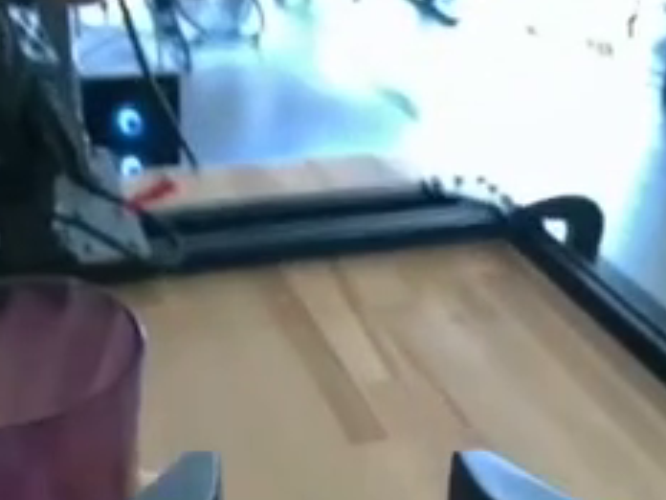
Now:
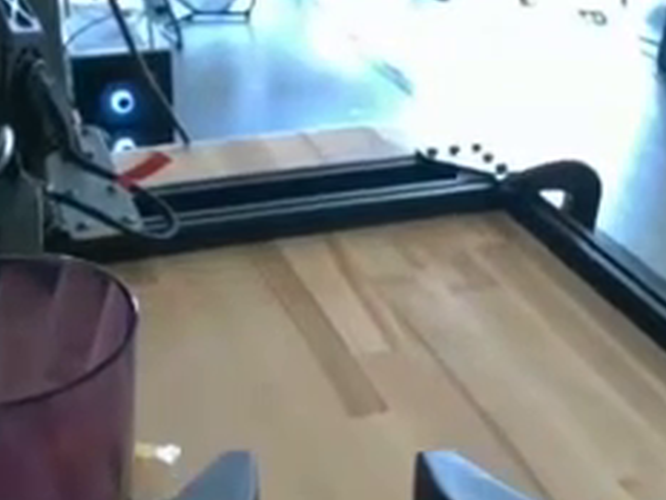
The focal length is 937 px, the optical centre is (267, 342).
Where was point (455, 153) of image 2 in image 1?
[459, 184]
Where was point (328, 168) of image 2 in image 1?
[333, 194]
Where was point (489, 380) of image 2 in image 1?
[489, 409]
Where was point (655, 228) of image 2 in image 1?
[658, 259]
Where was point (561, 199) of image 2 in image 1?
[563, 231]
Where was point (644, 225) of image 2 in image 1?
[647, 256]
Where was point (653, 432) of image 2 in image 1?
[650, 464]
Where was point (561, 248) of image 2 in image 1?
[562, 279]
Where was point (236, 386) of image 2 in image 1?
[238, 410]
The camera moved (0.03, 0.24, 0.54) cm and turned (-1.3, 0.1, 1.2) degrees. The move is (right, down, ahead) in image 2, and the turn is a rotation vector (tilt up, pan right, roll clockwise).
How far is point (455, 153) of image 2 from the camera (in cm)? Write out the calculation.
In image 1: (459, 184)
Lens distortion: small
With the camera's turn undone = (459, 184) rotated by (1.3, -0.1, -1.2) degrees = (455, 158)
Shift in y = 158 - 153 = 5 px, too small to triangulate
Estimated depth: about 74.4 cm
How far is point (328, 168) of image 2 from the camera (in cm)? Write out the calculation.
In image 1: (333, 194)
Lens distortion: small
With the camera's turn undone = (333, 194) rotated by (1.3, -0.1, -1.2) degrees = (328, 171)
Shift in y = 171 - 168 = 3 px, too small to triangulate
Estimated depth: about 72.9 cm
